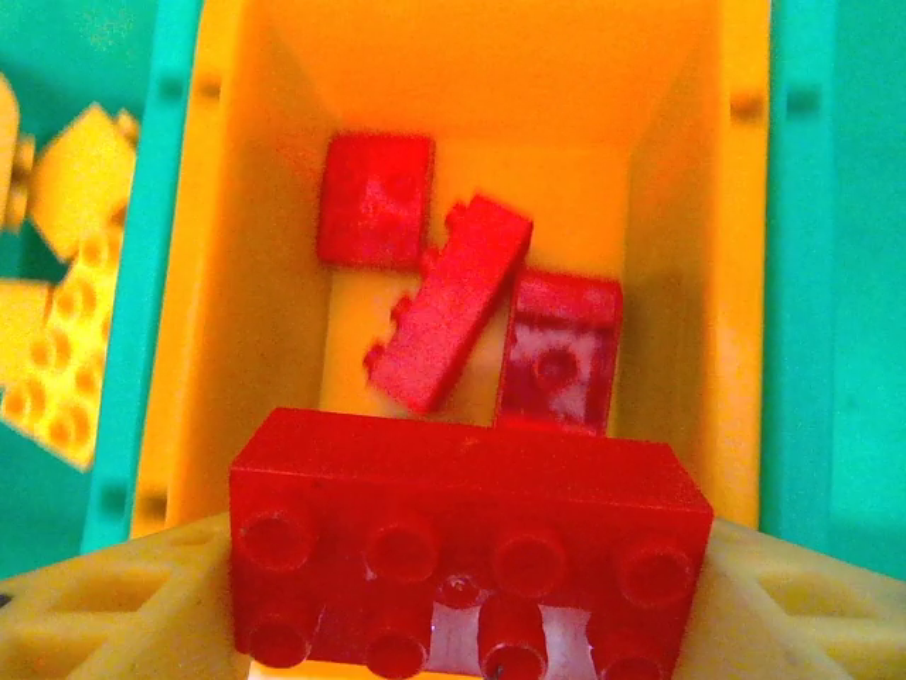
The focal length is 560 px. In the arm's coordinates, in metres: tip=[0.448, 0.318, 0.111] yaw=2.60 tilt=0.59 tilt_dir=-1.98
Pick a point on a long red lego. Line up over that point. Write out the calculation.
Long red lego: pixel (469, 510)
Where the gripper would land: (458, 539)
Error right in the image ≈ 0.003 m
Error up in the image ≈ 0.010 m
Image right, in the arm's axes = (cos(yaw), sin(yaw)) = (cos(2.60), sin(2.60)) = (-0.857, 0.516)
Image up, in the arm's axes = (-sin(yaw), cos(yaw)) = (-0.516, -0.857)
Move = error right * image right + error up * image up = 0.003 * (-0.857, 0.516) + 0.010 * (-0.516, -0.857) = (-0.008, -0.007) m
New position = tip + move = (0.448, 0.318) + (-0.008, -0.007) = (0.440, 0.311) m
Length of the move = sqrt((-0.008)^2 + (-0.007)^2) = 0.011 m
Lined up to begin with (within 0.02 m)? 0.011 < 0.02, so yes
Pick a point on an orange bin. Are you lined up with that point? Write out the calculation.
Orange bin: pixel (255, 284)
Where the gripper would land: (458, 539)
Error right in the image ≈ -0.052 m
Error up in the image ≈ 0.052 m
Image right, in the arm's axes = (cos(yaw), sin(yaw)) = (cos(2.60), sin(2.60)) = (-0.857, 0.516)
Image up, in the arm's axes = (-sin(yaw), cos(yaw)) = (-0.516, -0.857)
Move = error right * image right + error up * image up = -0.052 * (-0.857, 0.516) + 0.052 * (-0.516, -0.857) = (0.018, -0.071) m
New position = tip + move = (0.448, 0.318) + (0.018, -0.071) = (0.466, 0.247) m
Length of the move = sqrt(0.018^2 + (-0.071)^2) = 0.073 m
Lined up (within 0.02 m)? 0.073 >= 0.02, so no
